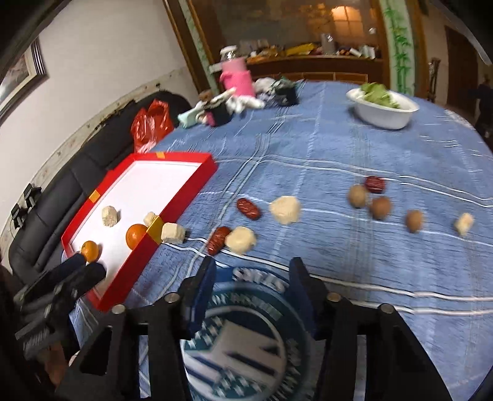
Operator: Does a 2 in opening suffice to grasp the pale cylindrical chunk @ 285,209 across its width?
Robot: Yep
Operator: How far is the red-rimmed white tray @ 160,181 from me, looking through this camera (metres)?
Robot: 0.299 m
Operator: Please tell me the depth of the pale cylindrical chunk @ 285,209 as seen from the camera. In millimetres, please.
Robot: 180 mm
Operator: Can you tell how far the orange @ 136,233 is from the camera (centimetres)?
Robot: 18.8 cm
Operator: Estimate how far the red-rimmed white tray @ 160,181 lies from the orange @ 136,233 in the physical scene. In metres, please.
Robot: 0.138 m
